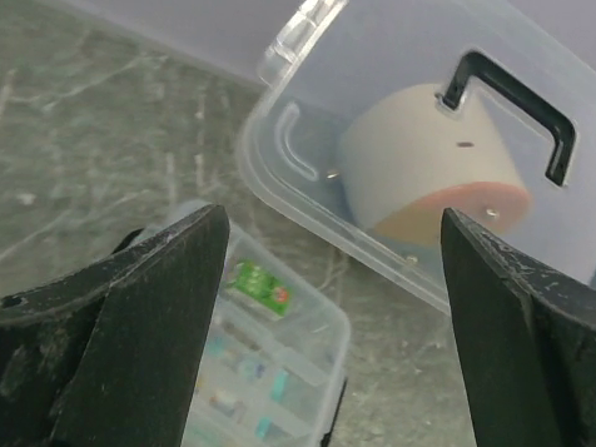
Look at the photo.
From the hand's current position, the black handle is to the right.
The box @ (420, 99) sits 0.109 m from the gripper's fingertips.
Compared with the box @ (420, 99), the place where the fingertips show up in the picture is lower.
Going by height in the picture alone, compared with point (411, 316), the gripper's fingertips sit higher.
